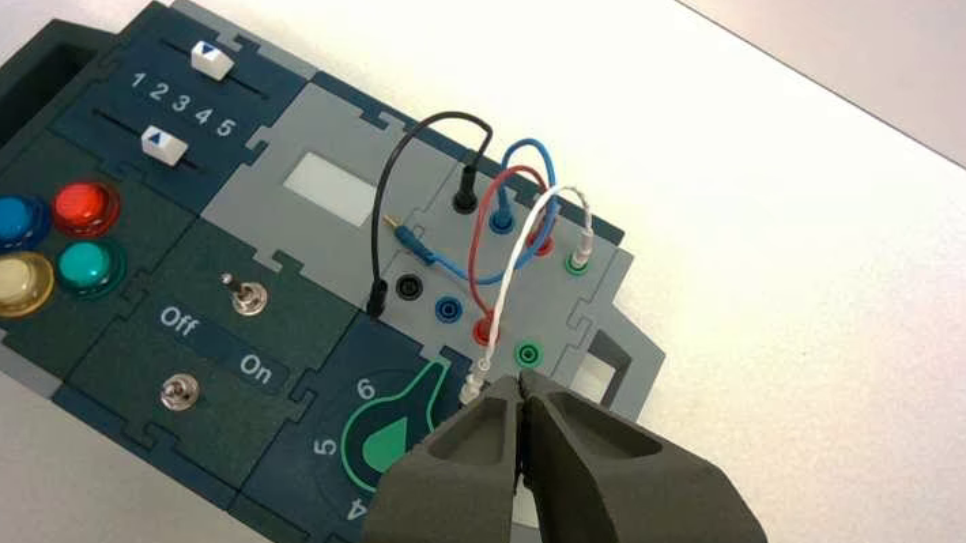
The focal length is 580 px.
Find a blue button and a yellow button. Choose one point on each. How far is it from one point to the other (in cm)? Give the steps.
Blue button: at (15, 215), depth ≈ 28.1 cm
Yellow button: at (19, 274), depth ≈ 27.3 cm
Gap in the image plane ≈ 3.0 cm
Depth gap = 28.1 − 27.3 = 0.8 cm
Distance = √(gap in the image plane² + depth gap²) = √(3.0² + 0.8²) = 3.1 cm
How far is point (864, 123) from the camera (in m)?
0.454
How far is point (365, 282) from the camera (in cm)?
29.4
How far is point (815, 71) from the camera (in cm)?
46.8
